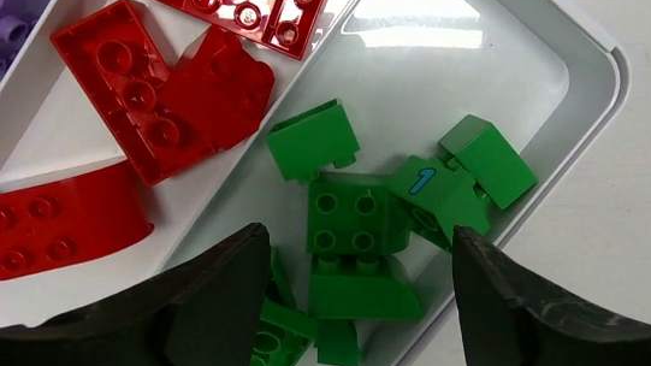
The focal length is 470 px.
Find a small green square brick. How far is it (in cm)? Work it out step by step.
Location: (477, 147)
Edge pixels: (455, 127), (518, 198)
Size in the image = √((518 − 455)² + (198 − 127)²) = 95 px
True size ≈ 4.0 cm
Depth = focal length × true size / size in the image = 470 × 4.0 / 95 = 19.8 cm
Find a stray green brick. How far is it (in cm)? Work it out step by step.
Location: (317, 139)
Edge pixels: (275, 161), (351, 127)
Size in the image = √((351 − 275)² + (161 − 127)²) = 83 px
True size ≈ 3.1 cm
Depth = focal length × true size / size in the image = 470 × 3.1 / 83 = 17.6 cm
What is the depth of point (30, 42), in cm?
16.2
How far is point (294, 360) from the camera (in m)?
0.195
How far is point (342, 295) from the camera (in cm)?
19.5
